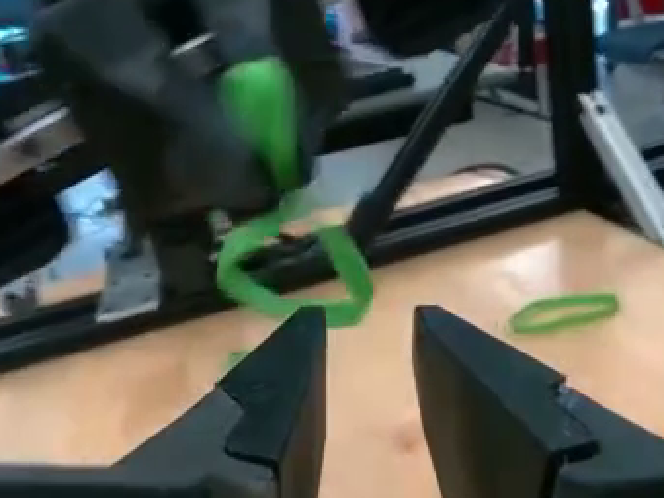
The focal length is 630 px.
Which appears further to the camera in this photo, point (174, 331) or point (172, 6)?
point (174, 331)

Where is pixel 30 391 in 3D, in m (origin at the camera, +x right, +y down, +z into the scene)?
(-0.228, 0.108, 0.472)

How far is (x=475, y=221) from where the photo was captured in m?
0.568

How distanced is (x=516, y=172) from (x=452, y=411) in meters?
0.619

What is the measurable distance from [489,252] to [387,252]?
8.6 cm

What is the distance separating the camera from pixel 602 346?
0.396 m

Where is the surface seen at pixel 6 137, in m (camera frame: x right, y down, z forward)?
(-0.091, -0.031, 0.174)

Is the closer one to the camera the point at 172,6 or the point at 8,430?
the point at 172,6

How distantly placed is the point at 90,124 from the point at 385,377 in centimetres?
29.0

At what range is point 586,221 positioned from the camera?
0.560 meters

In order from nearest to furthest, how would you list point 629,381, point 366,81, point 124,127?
point 124,127, point 629,381, point 366,81

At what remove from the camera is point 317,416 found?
0.082 metres

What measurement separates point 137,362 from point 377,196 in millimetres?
235

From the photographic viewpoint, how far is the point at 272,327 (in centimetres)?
49.5

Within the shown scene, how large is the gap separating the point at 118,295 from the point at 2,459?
0.171m

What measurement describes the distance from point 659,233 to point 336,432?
1.006ft

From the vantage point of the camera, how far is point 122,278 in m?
0.571

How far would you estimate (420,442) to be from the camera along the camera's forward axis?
0.349 meters

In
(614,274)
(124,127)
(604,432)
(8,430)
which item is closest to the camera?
(604,432)

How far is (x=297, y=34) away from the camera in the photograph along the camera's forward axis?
0.543 ft

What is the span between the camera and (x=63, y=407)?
1.458ft

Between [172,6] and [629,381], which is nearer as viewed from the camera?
[172,6]

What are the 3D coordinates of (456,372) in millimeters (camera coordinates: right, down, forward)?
(17, 17, 86)
